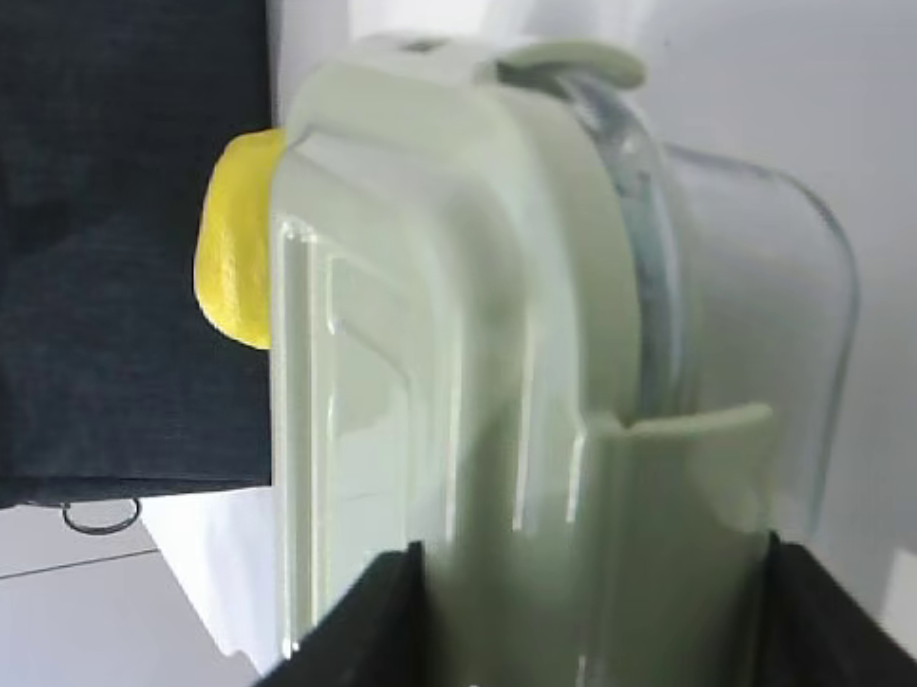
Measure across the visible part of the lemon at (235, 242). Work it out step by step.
Physical size ≈ 6.0 cm
Endpoints: (229, 334), (244, 135)
Apparent size = sqrt((244 - 229)^2 + (334 - 135)^2) = 200 px
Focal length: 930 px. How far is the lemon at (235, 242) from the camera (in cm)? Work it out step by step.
Depth = focal length * physical size / apparent size = 930 * 6.0 / 200 = 27.9 cm
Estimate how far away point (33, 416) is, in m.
0.330
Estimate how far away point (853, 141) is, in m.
0.129
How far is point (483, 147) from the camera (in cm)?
9.7
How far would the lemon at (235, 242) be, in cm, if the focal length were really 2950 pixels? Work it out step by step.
Depth = focal length * physical size / apparent size = 2950 * 6.0 / 200 = 88.5 cm
